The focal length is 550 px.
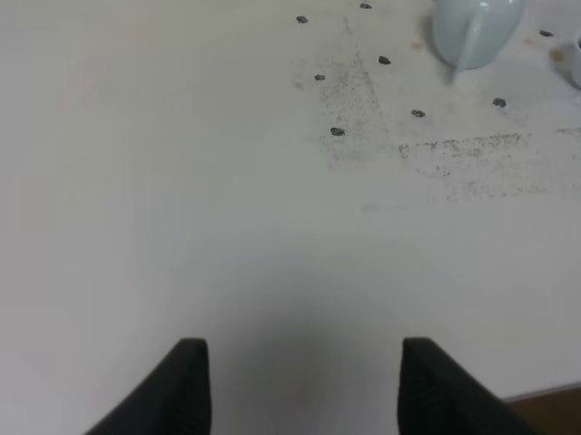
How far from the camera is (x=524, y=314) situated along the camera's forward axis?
1.156ft

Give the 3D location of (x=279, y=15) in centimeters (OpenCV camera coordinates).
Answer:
(-1.0, -18.7, 51.9)

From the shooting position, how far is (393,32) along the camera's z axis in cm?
50.8

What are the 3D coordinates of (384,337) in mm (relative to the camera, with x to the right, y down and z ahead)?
(58, 76, 343)

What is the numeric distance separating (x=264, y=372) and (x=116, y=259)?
12.8 centimetres

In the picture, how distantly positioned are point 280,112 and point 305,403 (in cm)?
23.4

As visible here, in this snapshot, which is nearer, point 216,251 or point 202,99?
point 216,251

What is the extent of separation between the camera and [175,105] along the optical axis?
45.5cm

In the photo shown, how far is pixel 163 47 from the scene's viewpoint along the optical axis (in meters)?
0.494

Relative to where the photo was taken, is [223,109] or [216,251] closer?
[216,251]

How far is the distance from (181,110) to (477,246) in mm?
253

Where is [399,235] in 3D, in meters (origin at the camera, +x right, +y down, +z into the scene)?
(0.077, 0.014, 0.386)

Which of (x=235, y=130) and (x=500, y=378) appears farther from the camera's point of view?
(x=235, y=130)

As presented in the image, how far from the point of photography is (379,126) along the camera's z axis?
445 millimetres

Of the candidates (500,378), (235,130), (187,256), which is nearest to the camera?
(500,378)

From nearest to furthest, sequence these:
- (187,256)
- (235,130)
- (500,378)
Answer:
(500,378)
(187,256)
(235,130)

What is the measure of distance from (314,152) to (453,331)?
169 millimetres

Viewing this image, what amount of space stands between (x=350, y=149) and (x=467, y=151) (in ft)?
0.297

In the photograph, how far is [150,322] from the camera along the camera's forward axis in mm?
349

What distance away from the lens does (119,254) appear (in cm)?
37.7

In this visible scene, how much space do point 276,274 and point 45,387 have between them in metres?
0.153

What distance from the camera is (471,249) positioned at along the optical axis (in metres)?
0.379

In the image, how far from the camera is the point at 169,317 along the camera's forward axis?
35.1cm
